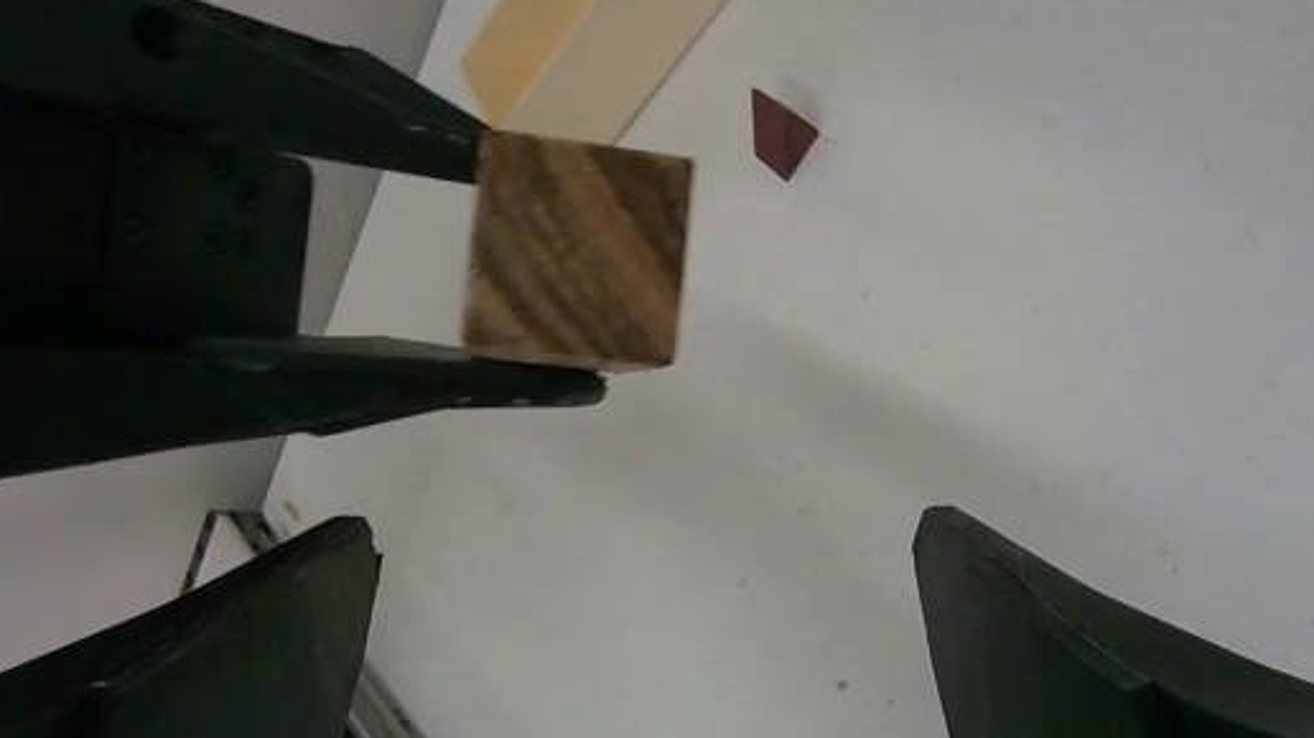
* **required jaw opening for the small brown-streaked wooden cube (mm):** 29
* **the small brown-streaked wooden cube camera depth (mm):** 141
